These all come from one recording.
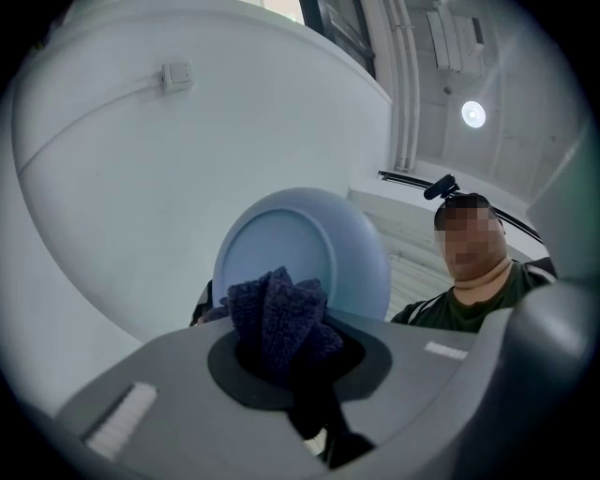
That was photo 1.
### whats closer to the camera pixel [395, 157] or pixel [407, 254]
pixel [407, 254]

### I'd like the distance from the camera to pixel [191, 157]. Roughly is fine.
0.3 m

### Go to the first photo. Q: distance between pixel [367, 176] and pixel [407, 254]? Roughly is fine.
1.1 m

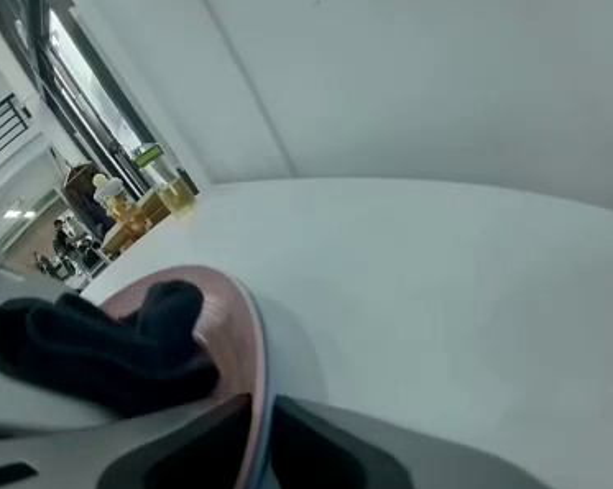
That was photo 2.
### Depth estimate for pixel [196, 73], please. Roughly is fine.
0.4 m

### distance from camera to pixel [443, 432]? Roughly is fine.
0.1 m

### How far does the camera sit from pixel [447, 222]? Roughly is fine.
0.2 m

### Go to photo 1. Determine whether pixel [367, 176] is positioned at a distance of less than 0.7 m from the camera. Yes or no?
no

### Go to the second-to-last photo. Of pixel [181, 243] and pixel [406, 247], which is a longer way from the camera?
pixel [406, 247]

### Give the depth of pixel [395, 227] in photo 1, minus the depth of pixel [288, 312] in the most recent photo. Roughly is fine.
1.2 m

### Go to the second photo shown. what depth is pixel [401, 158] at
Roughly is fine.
0.3 m

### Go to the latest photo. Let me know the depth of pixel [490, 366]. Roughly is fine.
0.1 m

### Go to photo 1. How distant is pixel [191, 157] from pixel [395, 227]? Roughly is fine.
1.8 m

